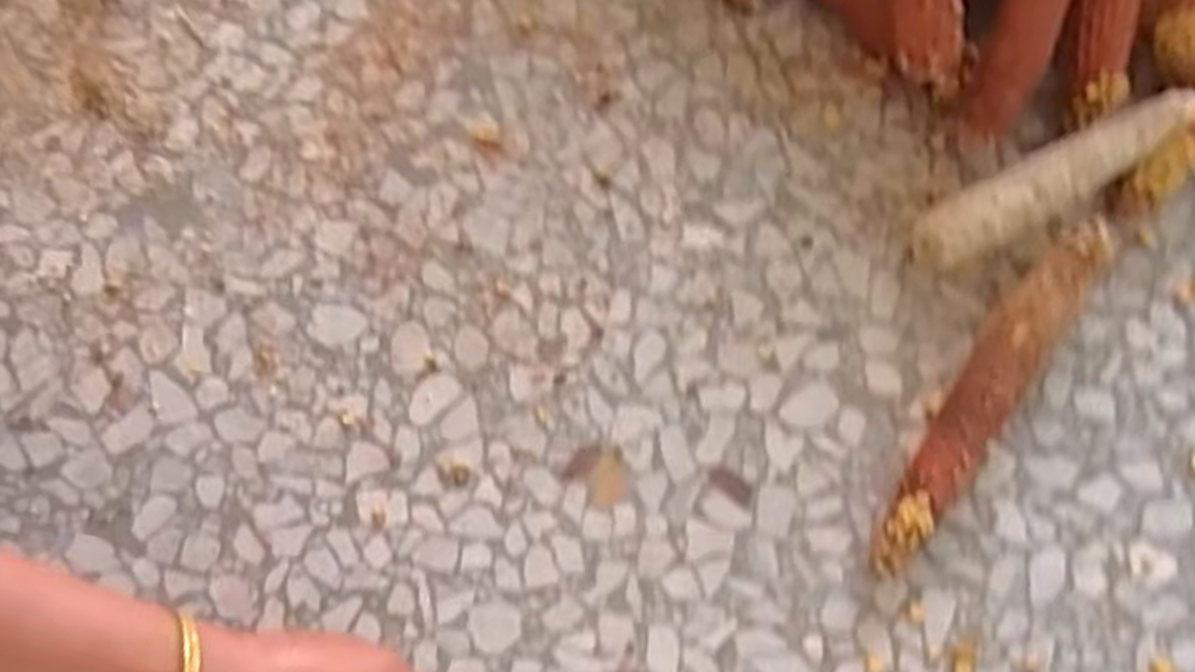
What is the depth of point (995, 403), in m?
0.483
